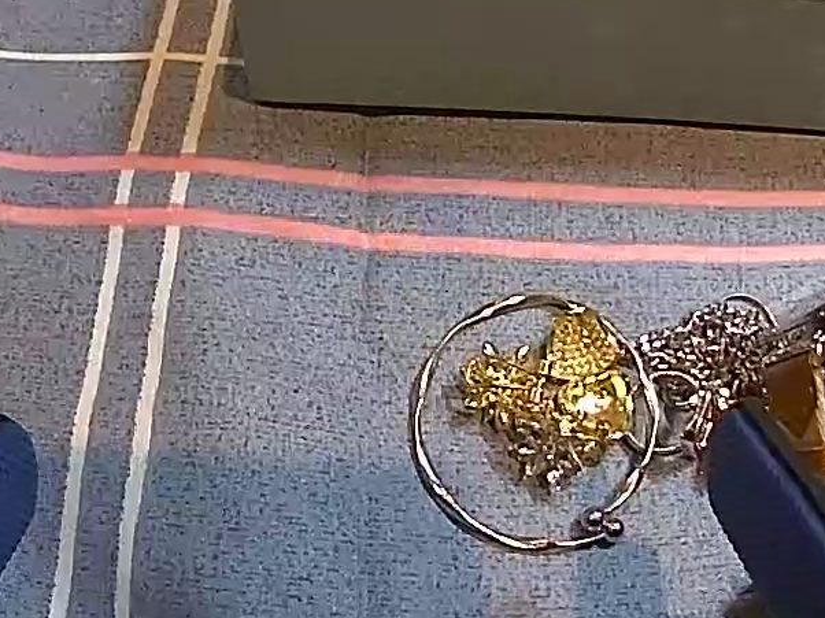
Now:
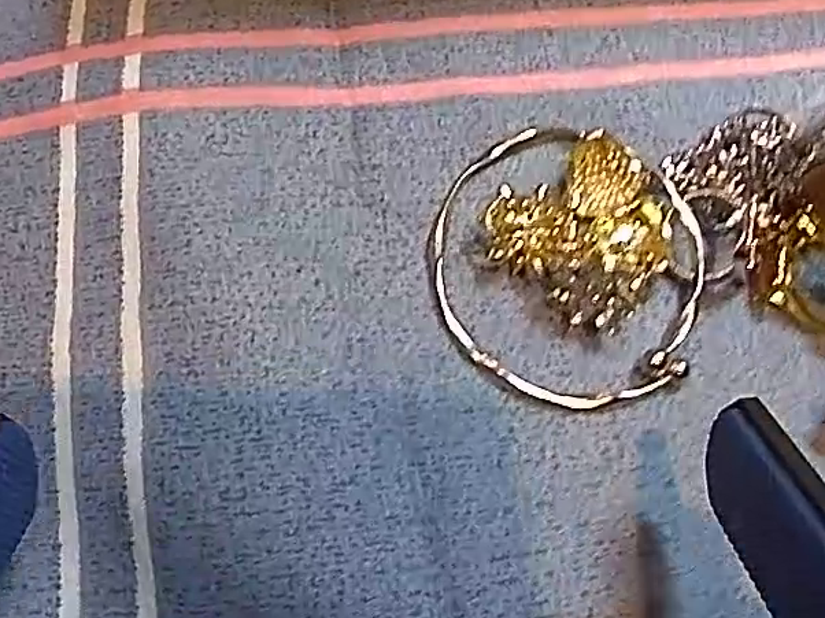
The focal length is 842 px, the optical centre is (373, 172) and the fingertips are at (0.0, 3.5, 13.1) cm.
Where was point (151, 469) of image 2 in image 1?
[141, 537]
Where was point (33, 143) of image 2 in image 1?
[85, 236]
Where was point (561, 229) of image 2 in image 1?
[531, 391]
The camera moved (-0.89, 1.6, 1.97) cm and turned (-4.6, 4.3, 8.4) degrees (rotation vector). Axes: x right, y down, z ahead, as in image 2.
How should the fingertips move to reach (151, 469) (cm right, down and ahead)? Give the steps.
Match in image 1: (141, 537)
Lens distortion: too large to triangulate
Depth by eye ≈ 13.0 cm
Right of the camera ≈ -3.7 cm
Down from the camera ≈ 4.9 cm
From the fingertips = (right, down, depth) - fingertips = (-3.7, 4.9, 13.0) - (0.0, 3.5, 13.1) = (-3.7, 1.4, -0.1) cm
Between the fingers? maybe
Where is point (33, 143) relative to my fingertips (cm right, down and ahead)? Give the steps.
Match in image 1: (85, 236)
Lens distortion: too large to triangulate
Depth by eye ≈ 15.6 cm
Right of the camera ≈ -6.7 cm
Down from the camera ≈ -0.6 cm
From the fingertips = (right, down, depth) - fingertips = (-6.7, -0.6, 15.6) - (0.0, 3.5, 13.1) = (-6.7, -4.1, 2.5) cm
Between the fingers? no
